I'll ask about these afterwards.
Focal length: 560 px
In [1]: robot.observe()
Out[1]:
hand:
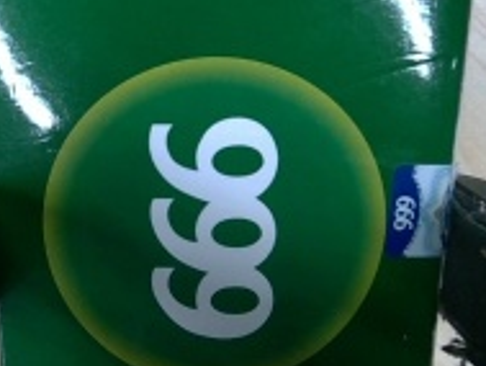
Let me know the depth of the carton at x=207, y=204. around 8.5cm
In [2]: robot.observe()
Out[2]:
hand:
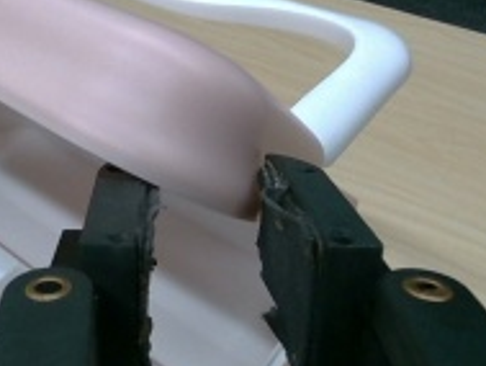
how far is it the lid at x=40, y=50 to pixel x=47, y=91 around 0.8cm
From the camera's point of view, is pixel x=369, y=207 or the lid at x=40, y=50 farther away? pixel x=369, y=207
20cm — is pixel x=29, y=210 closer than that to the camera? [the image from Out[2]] no
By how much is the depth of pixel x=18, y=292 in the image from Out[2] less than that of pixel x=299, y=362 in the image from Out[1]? 2.6cm
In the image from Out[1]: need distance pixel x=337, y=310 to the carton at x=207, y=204 around 2.7cm
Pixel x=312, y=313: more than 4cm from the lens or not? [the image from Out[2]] yes
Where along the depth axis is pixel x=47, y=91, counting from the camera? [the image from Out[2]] around 9.3cm
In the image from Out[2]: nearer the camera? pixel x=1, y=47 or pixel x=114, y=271 pixel x=114, y=271
